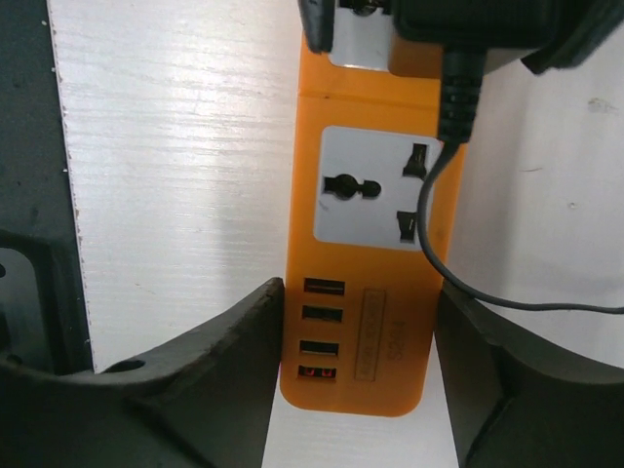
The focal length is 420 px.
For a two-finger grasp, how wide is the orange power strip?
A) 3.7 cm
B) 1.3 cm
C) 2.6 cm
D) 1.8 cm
A
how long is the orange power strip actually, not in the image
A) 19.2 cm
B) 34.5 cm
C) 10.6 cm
C
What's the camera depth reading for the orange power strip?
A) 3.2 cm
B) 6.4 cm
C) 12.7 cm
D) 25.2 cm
C
